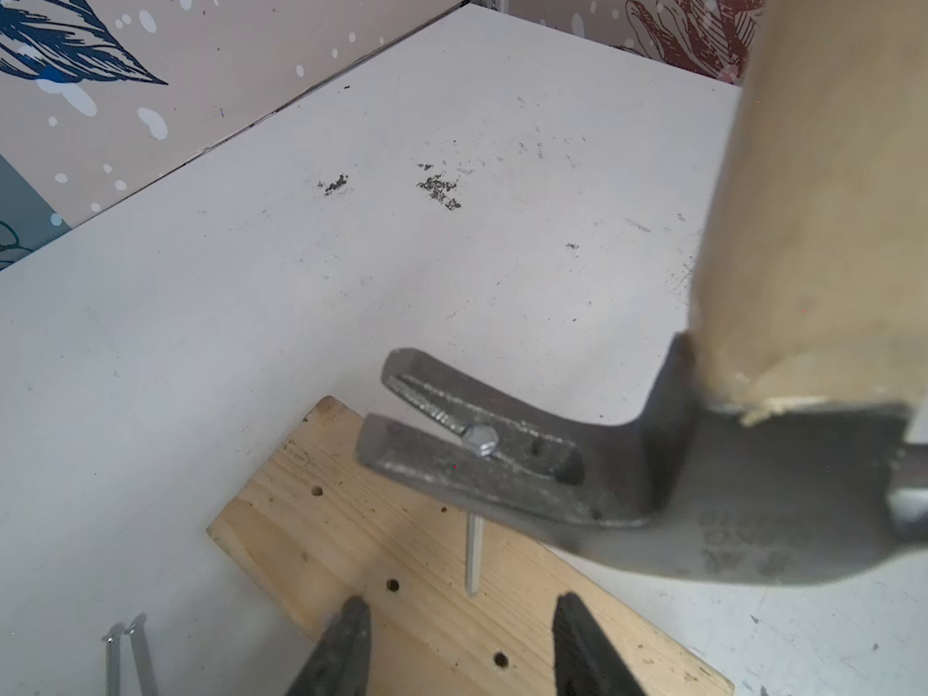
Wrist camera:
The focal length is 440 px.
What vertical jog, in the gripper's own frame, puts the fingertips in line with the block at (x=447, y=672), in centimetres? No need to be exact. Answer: 8 down
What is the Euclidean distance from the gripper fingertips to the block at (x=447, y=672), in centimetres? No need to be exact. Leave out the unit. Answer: 9
